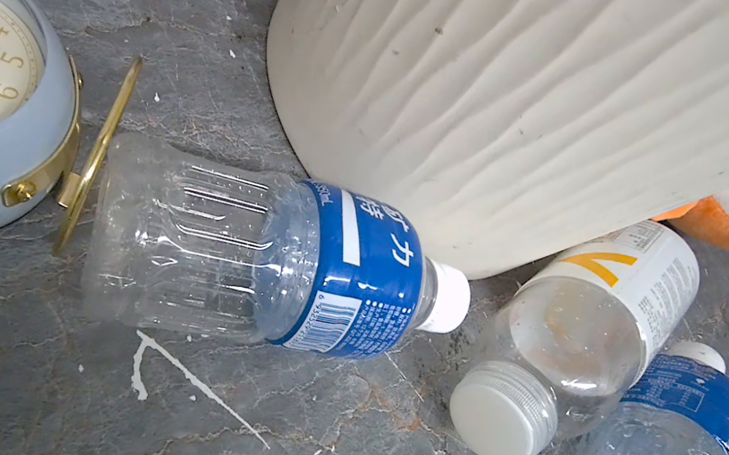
The spot at (106, 411) is how far from the camera?
16.0 cm.
Work out how far the spot at (500, 60) is from the camera's viewpoint.
18.3 cm.
Estimate how far from the lens the spot at (463, 9) is.
18.2 cm.
Looking at this photo, is the spot at (665, 47) or the spot at (222, 343) farther from where the picture was taken?
The spot at (222, 343).
Is the spot at (282, 413) more distant from the camera than 30 cm? Reply YES or NO.
NO.
